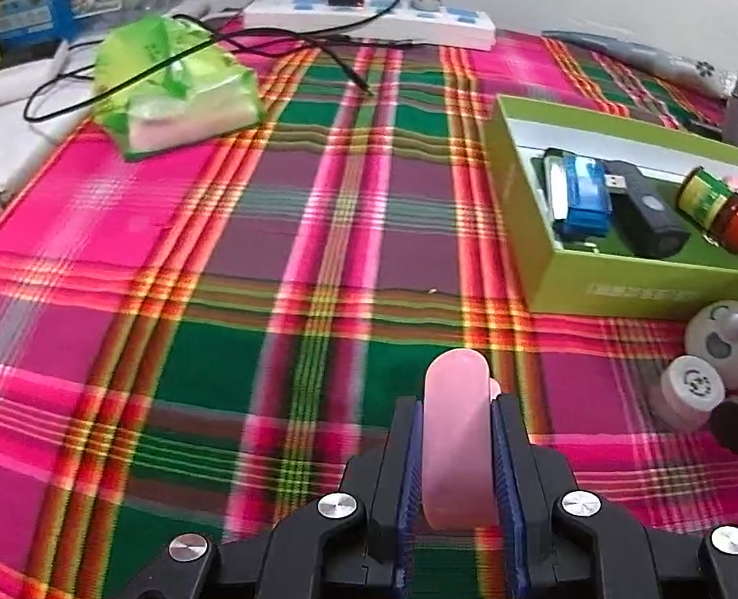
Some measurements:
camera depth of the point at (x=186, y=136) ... 26 centimetres
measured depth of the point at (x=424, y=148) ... 28 centimetres
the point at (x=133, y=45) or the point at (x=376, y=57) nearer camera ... the point at (x=133, y=45)
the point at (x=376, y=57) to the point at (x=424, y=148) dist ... 17 centimetres
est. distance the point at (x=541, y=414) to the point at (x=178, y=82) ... 25 centimetres
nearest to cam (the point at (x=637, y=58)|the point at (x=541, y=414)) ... the point at (x=541, y=414)
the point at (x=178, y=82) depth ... 24 centimetres
